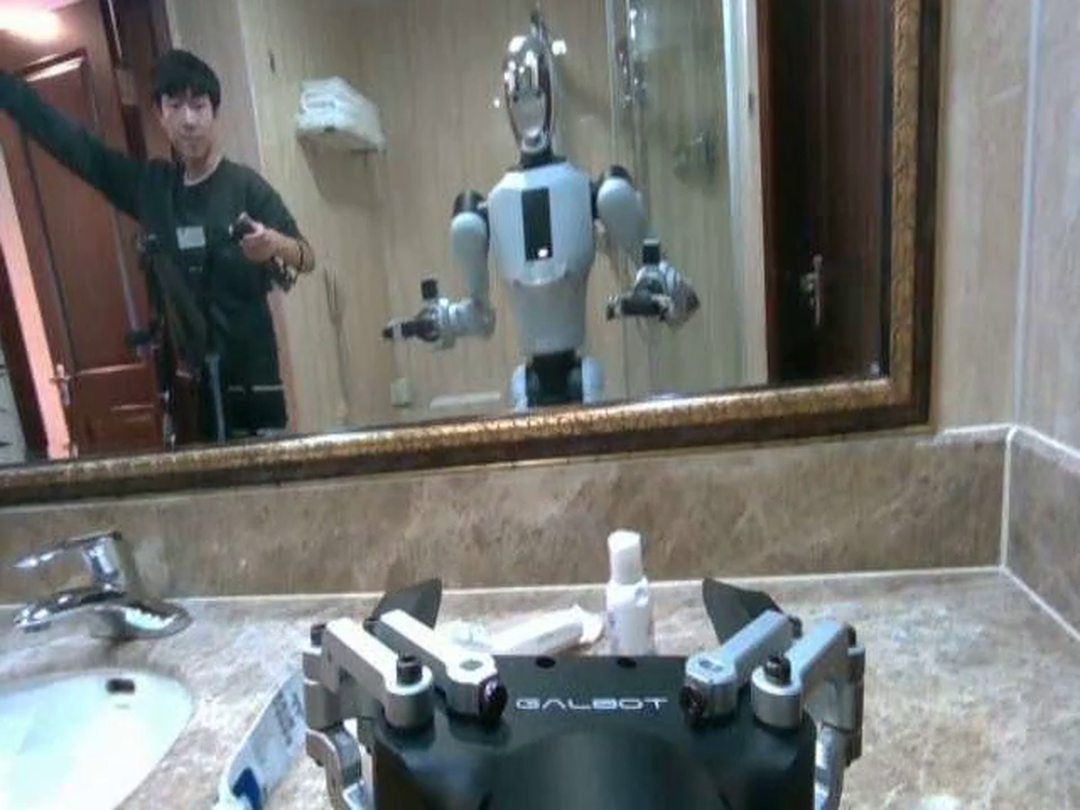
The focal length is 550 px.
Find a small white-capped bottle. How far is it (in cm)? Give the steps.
Pixel: (628, 606)
Edge pixels: (606, 593), (650, 593)
Apparent size = 650 - 606 = 44 px
Real size: about 3.7 cm
Depth = focal length * real size / apparent size = 550 * 3.7 / 44 = 46.2 cm
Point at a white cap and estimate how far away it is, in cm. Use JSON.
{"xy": [625, 544], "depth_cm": 45.6}
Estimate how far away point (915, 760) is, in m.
0.428
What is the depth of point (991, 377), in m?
0.599
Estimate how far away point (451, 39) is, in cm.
283.9
